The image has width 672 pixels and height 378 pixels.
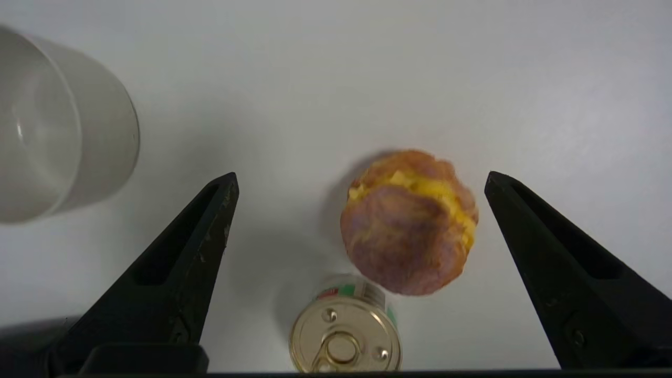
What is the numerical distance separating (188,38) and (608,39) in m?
0.255

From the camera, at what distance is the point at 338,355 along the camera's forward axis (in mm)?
200

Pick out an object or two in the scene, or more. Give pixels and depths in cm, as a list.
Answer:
- bread bun [408, 223]: 16.1 cm
- bowl [58, 126]: 24.8 cm
- tin can [345, 335]: 19.7 cm

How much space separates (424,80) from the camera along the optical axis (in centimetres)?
20.5

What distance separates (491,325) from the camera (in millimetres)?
219

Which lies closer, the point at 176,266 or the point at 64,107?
the point at 176,266

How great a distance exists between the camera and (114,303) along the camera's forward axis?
0.068 meters

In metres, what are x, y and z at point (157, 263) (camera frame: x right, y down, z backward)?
(-0.042, 0.018, -0.081)

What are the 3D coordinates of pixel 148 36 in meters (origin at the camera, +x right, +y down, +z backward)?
(-0.128, -0.104, -0.234)

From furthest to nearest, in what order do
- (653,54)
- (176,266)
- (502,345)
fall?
(502,345) > (653,54) > (176,266)

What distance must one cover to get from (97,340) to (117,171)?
0.195 metres

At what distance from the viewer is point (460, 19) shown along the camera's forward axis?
19.7 centimetres

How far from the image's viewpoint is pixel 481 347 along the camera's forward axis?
0.222 meters

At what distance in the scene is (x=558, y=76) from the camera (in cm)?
19.2

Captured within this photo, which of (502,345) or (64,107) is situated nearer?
(502,345)

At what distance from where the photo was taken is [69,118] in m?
0.245

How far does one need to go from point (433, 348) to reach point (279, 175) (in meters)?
0.156

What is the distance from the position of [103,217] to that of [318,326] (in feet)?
0.618
